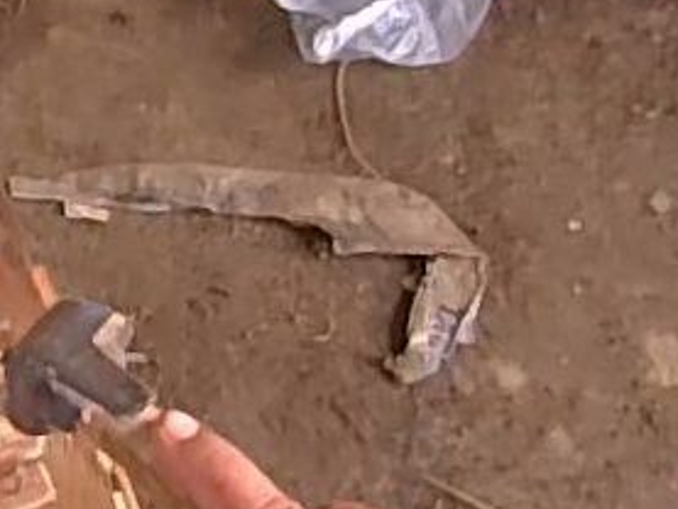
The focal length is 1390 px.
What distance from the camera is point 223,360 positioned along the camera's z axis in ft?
3.004

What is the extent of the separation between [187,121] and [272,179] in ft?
0.252

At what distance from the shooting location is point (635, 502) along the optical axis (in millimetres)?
929

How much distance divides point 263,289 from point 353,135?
0.142 metres

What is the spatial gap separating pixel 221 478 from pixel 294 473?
0.508 m

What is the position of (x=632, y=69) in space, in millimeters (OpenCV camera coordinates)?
(221, -141, 1088)

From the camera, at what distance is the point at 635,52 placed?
43.06 inches

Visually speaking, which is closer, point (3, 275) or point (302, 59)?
point (3, 275)

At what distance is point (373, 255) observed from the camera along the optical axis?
97.2 cm

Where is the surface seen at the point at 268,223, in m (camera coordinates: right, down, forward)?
(-0.049, -0.021, 0.965)

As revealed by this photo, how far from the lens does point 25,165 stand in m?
0.954

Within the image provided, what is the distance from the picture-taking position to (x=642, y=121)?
1068 mm

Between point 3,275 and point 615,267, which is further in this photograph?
point 615,267

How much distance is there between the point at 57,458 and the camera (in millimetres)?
493

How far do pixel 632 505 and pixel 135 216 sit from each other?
14.75 inches

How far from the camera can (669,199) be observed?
3.408ft

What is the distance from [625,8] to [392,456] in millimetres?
423

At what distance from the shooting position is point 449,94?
3.412ft

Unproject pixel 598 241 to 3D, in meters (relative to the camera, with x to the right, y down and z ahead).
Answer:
(0.180, -0.010, 1.005)

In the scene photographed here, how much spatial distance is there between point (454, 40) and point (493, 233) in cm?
15.3
